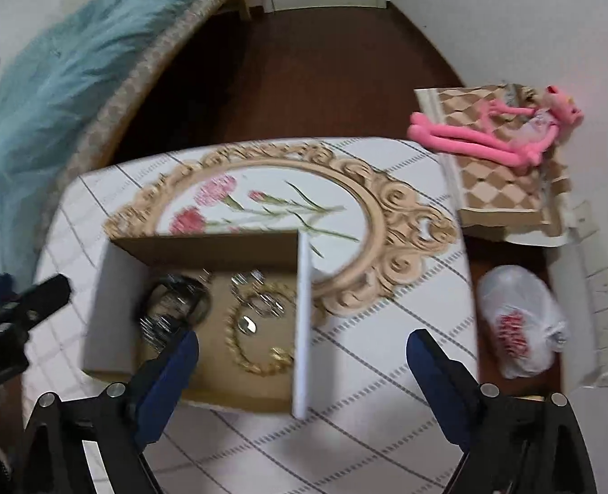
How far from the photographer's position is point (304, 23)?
4.741ft

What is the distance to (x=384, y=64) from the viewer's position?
114.4 cm

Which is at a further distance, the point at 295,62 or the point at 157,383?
the point at 295,62

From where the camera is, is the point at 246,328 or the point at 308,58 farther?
the point at 308,58

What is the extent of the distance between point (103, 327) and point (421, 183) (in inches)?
13.70

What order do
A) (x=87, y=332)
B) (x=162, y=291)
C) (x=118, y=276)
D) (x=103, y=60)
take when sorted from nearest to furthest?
(x=87, y=332) < (x=118, y=276) < (x=162, y=291) < (x=103, y=60)

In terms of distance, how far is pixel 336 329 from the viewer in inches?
9.04

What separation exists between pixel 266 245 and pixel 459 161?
587mm

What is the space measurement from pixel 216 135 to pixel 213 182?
2.692 feet

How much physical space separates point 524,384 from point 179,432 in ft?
2.710

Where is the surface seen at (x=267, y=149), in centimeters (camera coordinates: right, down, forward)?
(-4.3, -11.7, 31.8)

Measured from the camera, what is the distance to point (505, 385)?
0.533 meters

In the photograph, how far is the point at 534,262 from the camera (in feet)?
2.088

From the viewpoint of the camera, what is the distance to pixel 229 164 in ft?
1.034

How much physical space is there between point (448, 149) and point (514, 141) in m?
0.206

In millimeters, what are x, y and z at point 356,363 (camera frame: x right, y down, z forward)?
(44, 97, 216)

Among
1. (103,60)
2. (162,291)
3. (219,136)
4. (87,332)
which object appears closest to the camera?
(87,332)

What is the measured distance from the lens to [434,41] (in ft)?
3.492

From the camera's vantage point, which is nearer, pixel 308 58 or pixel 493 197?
pixel 493 197

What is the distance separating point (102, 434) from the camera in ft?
0.151

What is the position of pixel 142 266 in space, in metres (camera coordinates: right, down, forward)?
(-0.167, 0.019, 0.253)

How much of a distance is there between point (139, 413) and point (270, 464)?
0.187m

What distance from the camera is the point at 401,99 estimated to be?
1017mm
